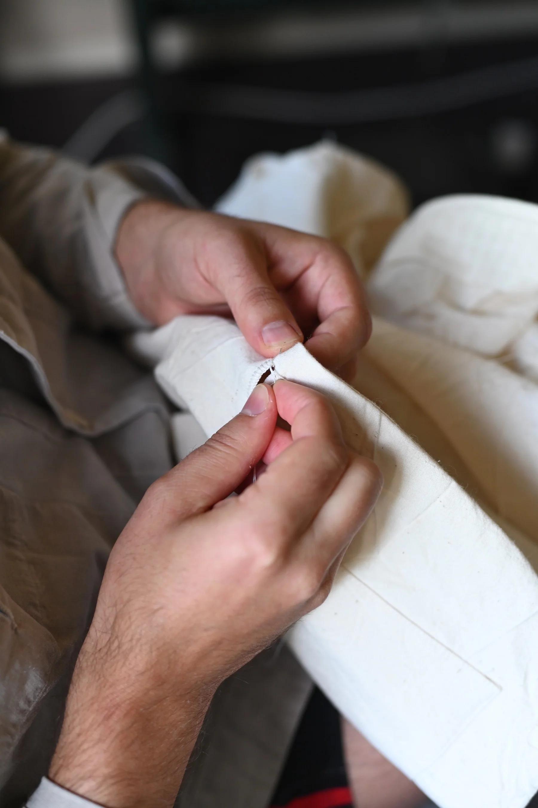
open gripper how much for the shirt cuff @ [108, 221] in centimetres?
5.8
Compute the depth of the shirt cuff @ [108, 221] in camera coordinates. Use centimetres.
48.5
